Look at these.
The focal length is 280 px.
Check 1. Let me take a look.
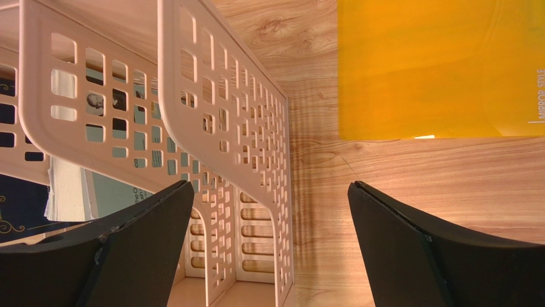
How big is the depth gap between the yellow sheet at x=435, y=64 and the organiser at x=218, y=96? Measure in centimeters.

16.6 centimeters

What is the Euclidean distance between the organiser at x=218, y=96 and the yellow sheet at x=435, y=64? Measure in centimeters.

29.6 centimeters

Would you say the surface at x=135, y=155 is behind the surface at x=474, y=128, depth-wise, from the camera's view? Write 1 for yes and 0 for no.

0

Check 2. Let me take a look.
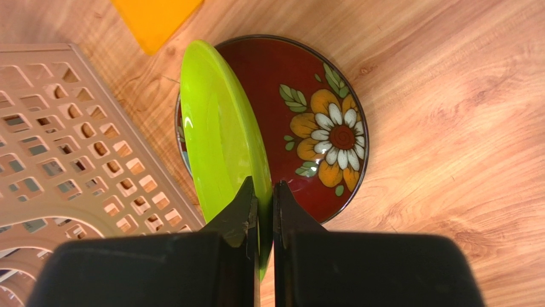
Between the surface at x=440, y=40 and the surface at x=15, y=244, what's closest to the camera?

The surface at x=440, y=40

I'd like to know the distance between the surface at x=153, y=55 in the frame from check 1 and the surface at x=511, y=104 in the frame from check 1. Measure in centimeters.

37.7 centimeters

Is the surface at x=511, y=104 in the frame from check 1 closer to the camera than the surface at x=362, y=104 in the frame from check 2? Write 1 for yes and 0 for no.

0

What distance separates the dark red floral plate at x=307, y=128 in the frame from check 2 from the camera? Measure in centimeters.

20.6 centimeters

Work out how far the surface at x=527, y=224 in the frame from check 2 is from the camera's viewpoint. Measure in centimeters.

18.3 centimeters

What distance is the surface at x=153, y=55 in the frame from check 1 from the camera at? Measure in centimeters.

22.0 centimeters

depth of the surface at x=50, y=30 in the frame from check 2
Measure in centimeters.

27.6 centimeters

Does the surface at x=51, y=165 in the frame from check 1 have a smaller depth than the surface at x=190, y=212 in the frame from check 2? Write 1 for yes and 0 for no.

1

